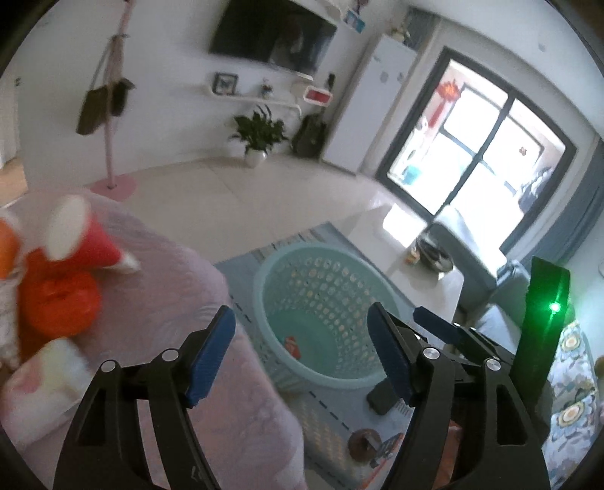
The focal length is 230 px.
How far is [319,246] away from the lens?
16.14 inches

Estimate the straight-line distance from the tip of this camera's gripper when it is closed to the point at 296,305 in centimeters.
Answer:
38.7

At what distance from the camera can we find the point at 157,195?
1.255 metres

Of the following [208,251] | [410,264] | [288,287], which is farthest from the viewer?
[208,251]

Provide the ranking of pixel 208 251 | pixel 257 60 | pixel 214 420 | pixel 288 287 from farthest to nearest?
1. pixel 257 60
2. pixel 208 251
3. pixel 288 287
4. pixel 214 420

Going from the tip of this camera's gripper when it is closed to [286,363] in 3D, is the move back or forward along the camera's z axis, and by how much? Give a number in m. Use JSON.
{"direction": "forward", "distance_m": 0.119}

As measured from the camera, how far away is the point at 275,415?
0.136m

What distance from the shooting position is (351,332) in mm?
457

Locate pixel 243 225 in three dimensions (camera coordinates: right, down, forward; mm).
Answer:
(-350, -148, 1368)

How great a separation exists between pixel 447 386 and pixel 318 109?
2.608 meters

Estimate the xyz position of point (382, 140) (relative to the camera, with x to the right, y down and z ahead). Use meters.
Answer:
(0.989, -1.342, 2.519)

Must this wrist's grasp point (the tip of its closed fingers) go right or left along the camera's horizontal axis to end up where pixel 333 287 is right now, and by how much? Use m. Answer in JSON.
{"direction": "right", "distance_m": 0.065}

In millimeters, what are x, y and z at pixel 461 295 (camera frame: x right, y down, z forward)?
(1235, 353, 1461)

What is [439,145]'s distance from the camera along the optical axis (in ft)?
10.047

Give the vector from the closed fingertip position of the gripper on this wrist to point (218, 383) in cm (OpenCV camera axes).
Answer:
(-5.9, 6.0, 0.6)

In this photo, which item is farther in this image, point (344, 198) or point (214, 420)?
point (344, 198)

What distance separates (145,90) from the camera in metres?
0.961

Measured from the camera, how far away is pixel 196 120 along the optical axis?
142.7cm

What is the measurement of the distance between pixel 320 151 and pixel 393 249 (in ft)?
6.276

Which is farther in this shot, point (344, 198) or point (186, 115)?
point (344, 198)

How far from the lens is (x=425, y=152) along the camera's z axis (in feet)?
10.889

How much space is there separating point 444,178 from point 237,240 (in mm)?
3261

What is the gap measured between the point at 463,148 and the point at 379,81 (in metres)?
1.880

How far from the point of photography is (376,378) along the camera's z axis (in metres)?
0.268

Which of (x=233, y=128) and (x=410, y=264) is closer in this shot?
(x=410, y=264)

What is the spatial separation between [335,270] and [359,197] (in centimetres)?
197.9

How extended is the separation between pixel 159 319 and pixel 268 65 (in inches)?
77.15
